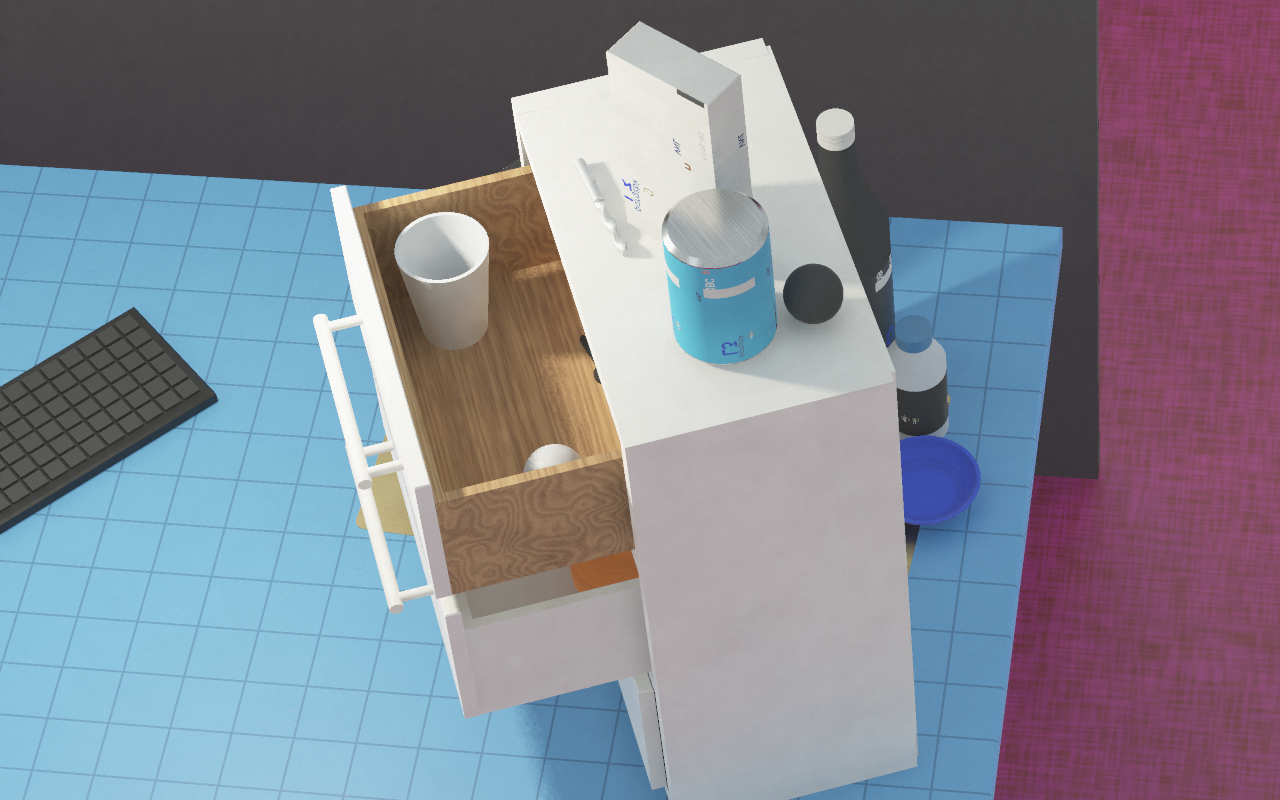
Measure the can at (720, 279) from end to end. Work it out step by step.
Physical size ≈ 12.5 cm
Endpoints: (710, 189), (731, 363)
Apparent size = √((731 - 710)² + (363 - 189)²) = 175 px
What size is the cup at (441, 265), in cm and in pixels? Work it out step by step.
Physical size ≈ 10.2 cm
Endpoints: (441, 212), (441, 347)
Apparent size = 347 - 212 = 135 px
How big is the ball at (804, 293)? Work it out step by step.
Physical size ≈ 4.2 cm
Endpoints: (783, 293), (843, 293)
Apparent size = 843 - 783 = 60 px
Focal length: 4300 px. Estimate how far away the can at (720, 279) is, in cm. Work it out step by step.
Distance from the camera = focal length · physical size / apparent size = 4300 · 12.5 / 175 = 307.1 cm
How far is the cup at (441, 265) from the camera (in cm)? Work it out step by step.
Distance from the camera = focal length · physical size / apparent size = 4300 · 10.2 / 135 = 324.9 cm
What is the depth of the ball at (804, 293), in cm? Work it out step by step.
Distance from the camera = focal length · physical size / apparent size = 4300 · 4.2 / 60 = 301.0 cm
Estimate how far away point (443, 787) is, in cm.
337.4
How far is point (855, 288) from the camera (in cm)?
305.0
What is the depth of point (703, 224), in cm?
295.3
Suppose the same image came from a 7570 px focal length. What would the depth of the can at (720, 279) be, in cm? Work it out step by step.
Distance from the camera = focal length · physical size / apparent size = 7570 · 12.5 / 175 = 540.7 cm
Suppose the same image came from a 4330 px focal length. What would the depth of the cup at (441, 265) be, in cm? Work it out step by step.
Distance from the camera = focal length · physical size / apparent size = 4330 · 10.2 / 135 = 327.2 cm
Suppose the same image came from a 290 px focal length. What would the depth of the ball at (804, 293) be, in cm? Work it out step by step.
Distance from the camera = focal length · physical size / apparent size = 290 · 4.2 / 60 = 20.3 cm
